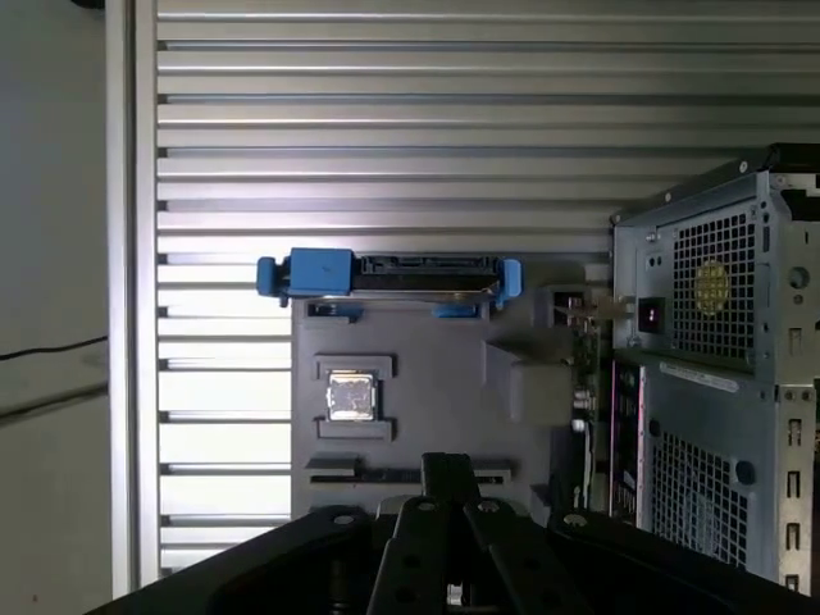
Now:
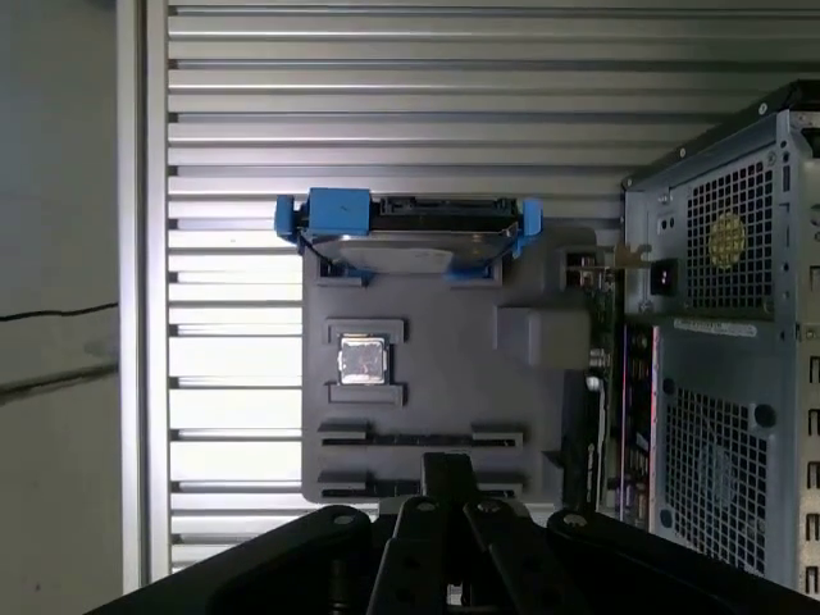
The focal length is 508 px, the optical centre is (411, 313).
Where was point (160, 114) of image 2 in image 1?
[149, 150]
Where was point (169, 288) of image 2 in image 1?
[159, 323]
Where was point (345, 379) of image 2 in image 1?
[334, 415]
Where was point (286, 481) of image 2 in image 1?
[275, 514]
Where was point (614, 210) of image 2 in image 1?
[603, 244]
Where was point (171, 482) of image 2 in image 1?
[160, 515]
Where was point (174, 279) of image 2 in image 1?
[164, 314]
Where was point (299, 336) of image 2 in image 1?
[288, 370]
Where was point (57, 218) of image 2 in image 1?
[54, 229]
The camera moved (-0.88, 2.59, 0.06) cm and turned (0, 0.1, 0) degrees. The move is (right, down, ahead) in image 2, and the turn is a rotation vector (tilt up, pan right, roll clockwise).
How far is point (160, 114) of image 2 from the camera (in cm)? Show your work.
Same point in image 1: (149, 150)
Lens distortion: small
Without the rotation = (149, 150) rotated by (0, -0.1, 0) degrees = (148, 150)
Disparity in y = 150 - 114 = 36 px
Pixels from centre = 150 - 313 = -163 px
Depth = (focal length * move down - pixels from centre * move ahead) / disparity = (508 * 2.59 - (-163) * 0.06) / 36 = (1315.72 - (-9.78)) / 36 = 1325.5 / 36 = 36.8 cm
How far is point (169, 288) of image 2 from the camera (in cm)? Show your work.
Same point in image 1: (159, 323)
Lens distortion: small
Without the rotation = (159, 323) rotated by (0, -0.1, 0) degrees = (158, 323)
Disparity in y = 323 - 288 = 35 px
Pixels from centre = 323 - 313 = 10 px
Depth = (focal length * move down - pixels from centre * move ahead) / disparity = (508 * 2.59 - 10 * 0.06) / 35 = (1315.72 - 0.6) / 35 = 1315.12 / 35 = 37.6 cm
